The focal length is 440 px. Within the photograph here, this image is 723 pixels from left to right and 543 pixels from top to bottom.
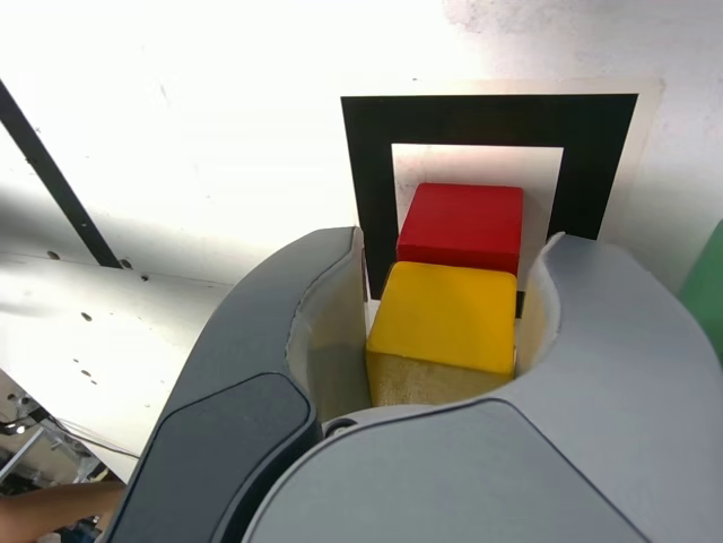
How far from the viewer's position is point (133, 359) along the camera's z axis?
37.4 centimetres

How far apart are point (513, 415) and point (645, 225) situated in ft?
0.441

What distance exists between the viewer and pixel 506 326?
0.121 metres

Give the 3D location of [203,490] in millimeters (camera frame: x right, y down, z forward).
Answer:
(-21, 30, 61)

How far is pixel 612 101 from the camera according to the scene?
0.446 feet

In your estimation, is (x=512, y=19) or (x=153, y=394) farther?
(x=153, y=394)

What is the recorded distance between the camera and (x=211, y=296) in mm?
275

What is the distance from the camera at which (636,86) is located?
0.131m

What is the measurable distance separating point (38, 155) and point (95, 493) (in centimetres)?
85.4

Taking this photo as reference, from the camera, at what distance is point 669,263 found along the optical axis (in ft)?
0.545

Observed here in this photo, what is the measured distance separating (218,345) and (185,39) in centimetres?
13.6

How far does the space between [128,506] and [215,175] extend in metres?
0.169

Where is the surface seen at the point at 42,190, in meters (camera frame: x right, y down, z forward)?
(-0.185, -0.048, 0.255)

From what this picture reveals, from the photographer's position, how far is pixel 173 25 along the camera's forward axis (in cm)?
16.3

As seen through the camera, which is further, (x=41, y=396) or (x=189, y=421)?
(x=41, y=396)

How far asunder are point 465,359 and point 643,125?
9.5 cm

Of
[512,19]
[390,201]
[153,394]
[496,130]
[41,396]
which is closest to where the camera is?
[512,19]

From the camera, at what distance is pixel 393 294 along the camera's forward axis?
13.6cm

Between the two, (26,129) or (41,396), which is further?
(41,396)

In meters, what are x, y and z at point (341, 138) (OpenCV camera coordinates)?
(-0.006, -0.053, 0.174)

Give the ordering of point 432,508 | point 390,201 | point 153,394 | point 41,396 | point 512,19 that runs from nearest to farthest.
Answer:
point 432,508 → point 512,19 → point 390,201 → point 153,394 → point 41,396

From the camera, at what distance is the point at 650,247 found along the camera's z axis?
16.4 cm

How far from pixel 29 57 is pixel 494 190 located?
0.208m
